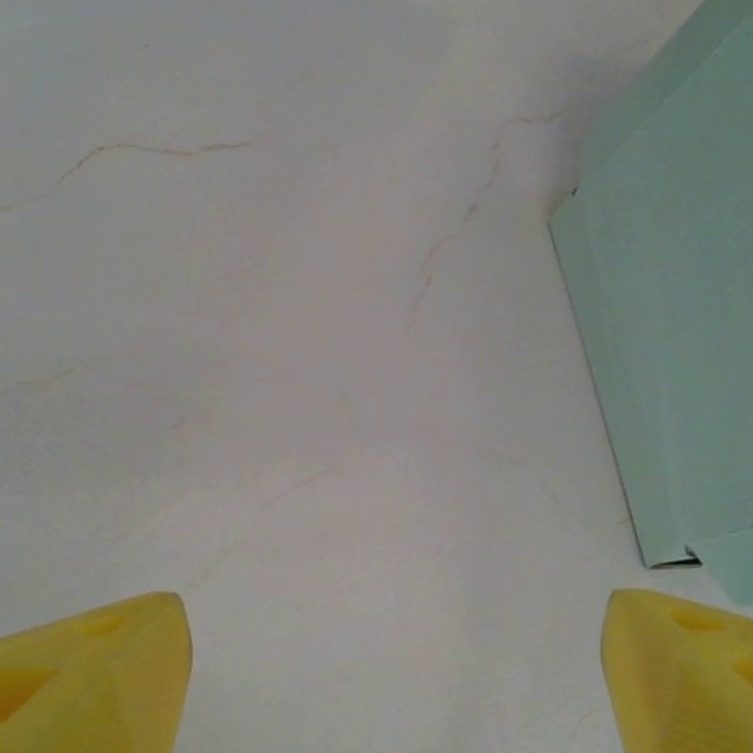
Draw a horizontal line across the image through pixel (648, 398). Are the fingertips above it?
No.
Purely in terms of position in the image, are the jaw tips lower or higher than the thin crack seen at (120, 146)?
The jaw tips are lower in the image.
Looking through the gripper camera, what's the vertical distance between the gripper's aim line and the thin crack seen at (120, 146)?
45 millimeters up.
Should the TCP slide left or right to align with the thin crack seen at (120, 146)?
From what I can see, left.
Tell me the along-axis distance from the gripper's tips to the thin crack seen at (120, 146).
Still 224 millimeters.
